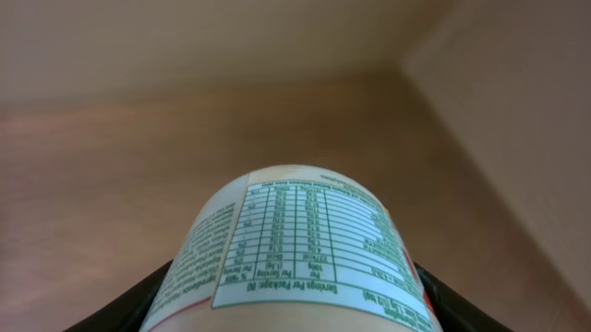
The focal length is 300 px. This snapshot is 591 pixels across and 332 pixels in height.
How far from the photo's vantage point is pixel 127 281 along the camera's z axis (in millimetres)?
256

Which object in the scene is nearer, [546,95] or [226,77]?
[226,77]

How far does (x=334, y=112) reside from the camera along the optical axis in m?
0.486

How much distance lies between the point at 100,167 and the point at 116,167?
0.047 feet

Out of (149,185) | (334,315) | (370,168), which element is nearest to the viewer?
(334,315)

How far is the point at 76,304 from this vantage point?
0.234 m

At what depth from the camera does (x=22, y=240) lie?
241 mm

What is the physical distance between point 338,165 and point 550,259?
0.427 metres

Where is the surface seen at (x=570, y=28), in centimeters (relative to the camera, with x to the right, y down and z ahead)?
(40.9, -20.2, 43.9)

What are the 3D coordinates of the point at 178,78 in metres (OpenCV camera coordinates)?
(-0.142, -0.107, 0.371)

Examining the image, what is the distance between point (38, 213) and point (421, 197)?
472mm

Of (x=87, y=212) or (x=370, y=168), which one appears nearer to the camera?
(x=87, y=212)

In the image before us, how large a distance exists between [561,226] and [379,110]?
36.1 centimetres

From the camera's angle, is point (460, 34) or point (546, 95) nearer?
point (546, 95)

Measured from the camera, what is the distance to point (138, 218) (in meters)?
0.285

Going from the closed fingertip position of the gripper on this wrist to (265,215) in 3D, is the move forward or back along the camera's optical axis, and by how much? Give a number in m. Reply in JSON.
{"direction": "back", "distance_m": 0.022}

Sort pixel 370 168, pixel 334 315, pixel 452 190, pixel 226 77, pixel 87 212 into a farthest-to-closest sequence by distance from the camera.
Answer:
1. pixel 452 190
2. pixel 370 168
3. pixel 226 77
4. pixel 87 212
5. pixel 334 315

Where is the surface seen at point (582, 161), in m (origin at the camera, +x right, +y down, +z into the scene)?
(0.451, -0.005, 0.463)

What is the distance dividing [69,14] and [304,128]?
288 millimetres

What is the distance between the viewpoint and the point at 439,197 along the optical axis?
487mm

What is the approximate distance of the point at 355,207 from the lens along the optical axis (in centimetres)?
8.1

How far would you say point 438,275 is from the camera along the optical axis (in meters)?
0.402

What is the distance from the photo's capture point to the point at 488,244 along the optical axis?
18.73 inches

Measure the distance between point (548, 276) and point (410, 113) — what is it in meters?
0.360

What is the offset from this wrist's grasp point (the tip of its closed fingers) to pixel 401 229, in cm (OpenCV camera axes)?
(15.1, 5.5, 32.2)

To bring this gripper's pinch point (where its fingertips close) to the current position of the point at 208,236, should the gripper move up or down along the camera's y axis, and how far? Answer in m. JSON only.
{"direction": "up", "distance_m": 0.017}

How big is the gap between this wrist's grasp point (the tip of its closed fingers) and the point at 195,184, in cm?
25.5
